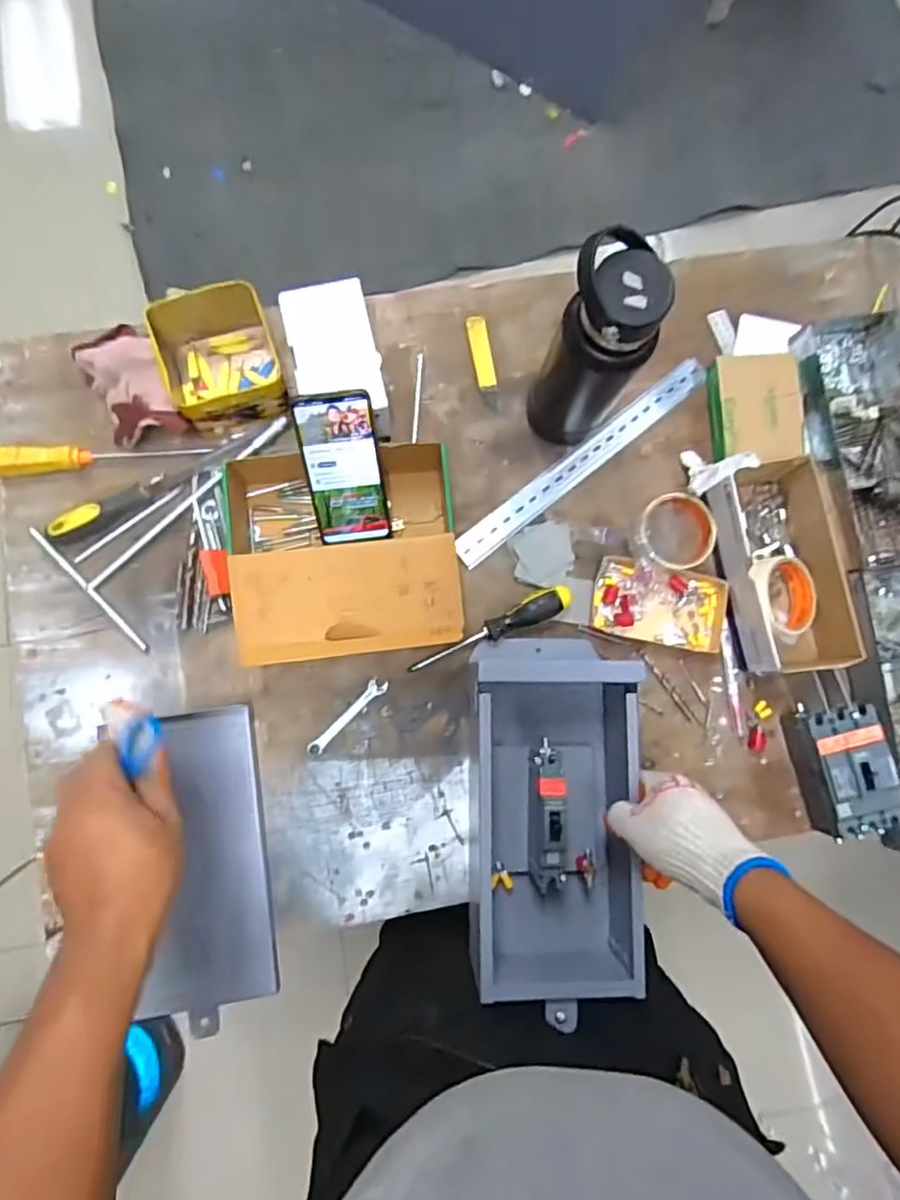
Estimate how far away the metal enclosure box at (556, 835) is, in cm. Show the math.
Opposite edges: (553, 639), (558, 1031)
Physical size parallel to the image plane ≈ 39.7 cm
Apparent size = √((558 - 553)² + (1031 - 639)²) = 392 px
Focal length ≈ 620 px
Depth = focal length × physical size / apparent size = 620 × 39.7 / 392 = 62.8 cm
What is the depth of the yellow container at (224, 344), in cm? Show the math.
Opposite edges: (195, 288), (237, 420)
Physical size parallel to the image plane ≈ 14.7 cm
Apparent size = √((237 - 195)² + (420 - 288)²) = 139 px
Depth = focal length × physical size / apparent size = 620 × 14.7 / 139 = 65.6 cm
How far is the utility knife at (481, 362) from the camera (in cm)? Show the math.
Opposite edges: (473, 315), (492, 410)
Physical size parallel to the image plane ≈ 11.4 cm
Apparent size = √((492 - 473)² + (410 - 315)²) = 97 px
Depth = focal length × physical size / apparent size = 620 × 11.4 / 97 = 72.9 cm
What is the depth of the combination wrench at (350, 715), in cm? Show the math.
Opposite edges: (310, 754), (384, 680)
Physical size parallel to the image plane ≈ 11.5 cm
Apparent size = √((384 - 310)² + (754 - 680)²) = 105 px
Depth = focal length × physical size / apparent size = 620 × 11.5 / 105 = 67.9 cm
